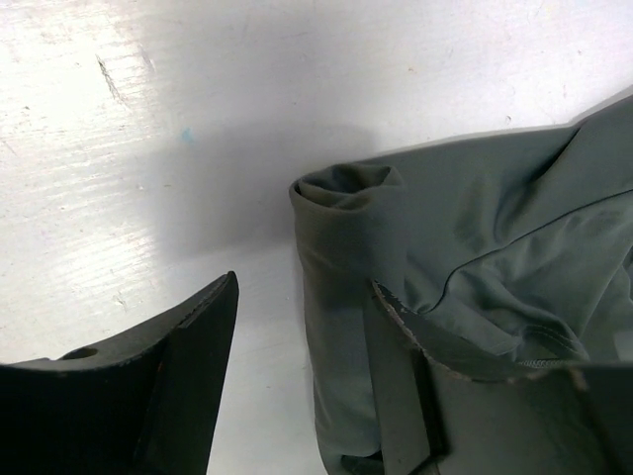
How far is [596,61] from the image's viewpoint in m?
0.205

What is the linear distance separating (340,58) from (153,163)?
0.091 metres

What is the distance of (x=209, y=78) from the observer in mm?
154

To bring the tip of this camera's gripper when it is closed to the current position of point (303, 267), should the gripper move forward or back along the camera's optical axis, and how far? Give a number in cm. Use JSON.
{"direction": "forward", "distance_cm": 3.6}

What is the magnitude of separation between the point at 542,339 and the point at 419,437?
0.234m

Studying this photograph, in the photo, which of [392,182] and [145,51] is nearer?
[145,51]

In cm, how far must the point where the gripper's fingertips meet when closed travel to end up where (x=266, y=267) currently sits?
4.7

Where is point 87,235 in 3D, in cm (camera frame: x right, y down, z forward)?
(-9.6, -0.2, 16.2)

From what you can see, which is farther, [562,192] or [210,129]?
[562,192]

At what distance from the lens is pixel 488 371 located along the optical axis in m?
0.065

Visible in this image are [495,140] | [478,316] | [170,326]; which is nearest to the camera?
[170,326]

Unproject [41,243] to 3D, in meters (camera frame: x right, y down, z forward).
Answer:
(-0.113, 0.002, 0.158)

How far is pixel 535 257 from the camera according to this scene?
0.230m

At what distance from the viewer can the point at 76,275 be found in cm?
16.7

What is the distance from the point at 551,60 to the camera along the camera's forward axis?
0.197 m

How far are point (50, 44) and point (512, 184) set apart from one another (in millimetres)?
220

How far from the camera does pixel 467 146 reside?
199 millimetres

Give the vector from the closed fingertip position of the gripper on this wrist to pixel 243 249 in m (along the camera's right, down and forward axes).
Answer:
(-0.028, -0.013, 0.036)

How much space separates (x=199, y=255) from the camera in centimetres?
18.0

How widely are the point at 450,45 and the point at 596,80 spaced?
0.318 ft

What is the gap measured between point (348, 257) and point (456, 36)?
0.114m

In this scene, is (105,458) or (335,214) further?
(335,214)

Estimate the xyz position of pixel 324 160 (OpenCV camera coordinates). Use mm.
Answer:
(5, -37, 181)

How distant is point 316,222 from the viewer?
16.5cm

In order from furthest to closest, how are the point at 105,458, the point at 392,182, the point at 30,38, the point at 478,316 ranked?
the point at 478,316, the point at 392,182, the point at 30,38, the point at 105,458

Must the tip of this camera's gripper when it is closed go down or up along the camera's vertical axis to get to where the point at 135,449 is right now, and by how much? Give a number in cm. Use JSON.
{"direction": "down", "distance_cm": 2.1}

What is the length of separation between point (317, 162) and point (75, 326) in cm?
13.4
